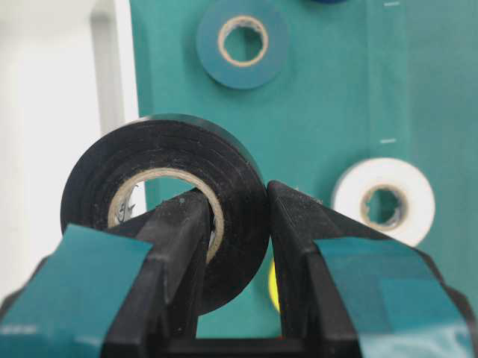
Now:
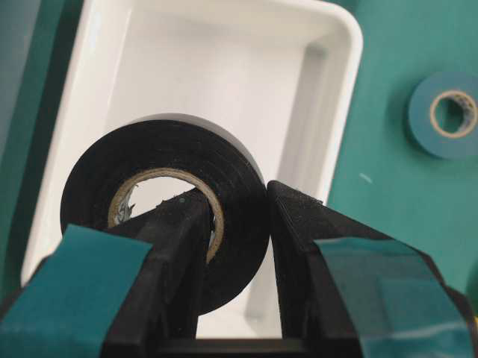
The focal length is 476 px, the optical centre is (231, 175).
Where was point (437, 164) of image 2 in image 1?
[249, 96]
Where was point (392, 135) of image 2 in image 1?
[197, 80]
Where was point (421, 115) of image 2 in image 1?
[211, 52]
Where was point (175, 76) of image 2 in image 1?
out of view
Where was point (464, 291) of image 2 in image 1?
hidden
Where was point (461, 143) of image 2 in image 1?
[259, 68]
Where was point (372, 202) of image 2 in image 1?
hidden
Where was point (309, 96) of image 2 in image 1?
[107, 65]
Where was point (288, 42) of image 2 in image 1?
[71, 17]
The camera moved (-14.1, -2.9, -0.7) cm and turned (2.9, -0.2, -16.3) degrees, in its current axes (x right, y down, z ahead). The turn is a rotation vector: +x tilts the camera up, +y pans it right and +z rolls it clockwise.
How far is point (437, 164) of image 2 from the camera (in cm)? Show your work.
In image 1: (249, 96)
Lens distortion: small
Corrected for the turn = (249, 96) rotated by (-2.9, 0.2, 16.3) degrees = (268, 129)
Disparity in x = 268 - 437 = -169 px
Pixels from centre = 268 - 231 = 37 px
Depth = (focal length * move right - pixels from centre * move ahead) / disparity = (476 * (-14.1) - 37 * (-0.7)) / (-169) = (-6711.6 - (-25.9)) / (-169) = -6685.7 / (-169) = 39.6 cm
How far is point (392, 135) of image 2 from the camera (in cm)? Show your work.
In image 1: (197, 80)
Lens distortion: small
Corrected for the turn = (197, 80) rotated by (-2.9, 0.2, 16.3) degrees = (223, 99)
Disparity in x = 223 - 392 = -169 px
Pixels from centre = 223 - 231 = -8 px
Depth = (focal length * move right - pixels from centre * move ahead) / disparity = (476 * (-14.1) - (-8) * (-0.7)) / (-169) = (-6711.6 - 5.6) / (-169) = -6717.2 / (-169) = 39.7 cm
